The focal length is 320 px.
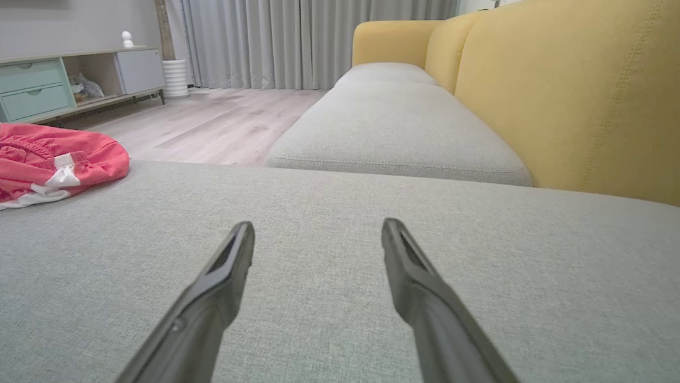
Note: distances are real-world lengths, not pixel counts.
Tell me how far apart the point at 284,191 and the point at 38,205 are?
31.1 centimetres

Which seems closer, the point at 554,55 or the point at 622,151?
the point at 622,151

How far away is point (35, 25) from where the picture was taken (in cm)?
197.5

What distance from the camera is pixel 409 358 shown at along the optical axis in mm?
197

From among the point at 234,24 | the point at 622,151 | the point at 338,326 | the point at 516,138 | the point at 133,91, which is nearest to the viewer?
the point at 338,326

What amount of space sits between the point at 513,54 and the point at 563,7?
0.623 ft

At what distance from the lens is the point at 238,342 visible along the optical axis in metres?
0.200

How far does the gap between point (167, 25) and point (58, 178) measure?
11.220ft

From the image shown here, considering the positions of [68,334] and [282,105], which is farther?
[282,105]

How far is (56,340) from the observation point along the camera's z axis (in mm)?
196

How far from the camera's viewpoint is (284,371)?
7.33 inches

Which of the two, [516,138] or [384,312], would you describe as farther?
[516,138]

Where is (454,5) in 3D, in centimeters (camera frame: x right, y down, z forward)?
(115.0, -187.6, 333.5)

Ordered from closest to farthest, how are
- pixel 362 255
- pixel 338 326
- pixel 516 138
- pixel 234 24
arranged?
pixel 338 326 → pixel 362 255 → pixel 516 138 → pixel 234 24

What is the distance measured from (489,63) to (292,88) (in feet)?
9.982

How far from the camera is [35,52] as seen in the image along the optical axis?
1.996m

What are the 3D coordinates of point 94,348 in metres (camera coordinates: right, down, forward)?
(-0.166, 0.106, 0.192)

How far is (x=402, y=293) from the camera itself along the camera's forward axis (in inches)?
3.39

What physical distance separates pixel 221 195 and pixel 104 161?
0.252 m

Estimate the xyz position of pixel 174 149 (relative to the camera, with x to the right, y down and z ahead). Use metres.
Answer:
(-0.963, -0.245, 1.771)

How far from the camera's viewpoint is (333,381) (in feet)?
0.598

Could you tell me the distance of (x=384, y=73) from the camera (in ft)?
6.279

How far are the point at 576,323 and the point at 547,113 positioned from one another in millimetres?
563
